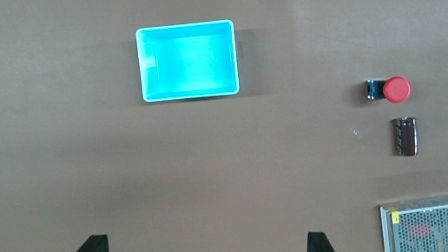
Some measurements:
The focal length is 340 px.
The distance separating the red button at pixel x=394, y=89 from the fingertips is 411 mm.
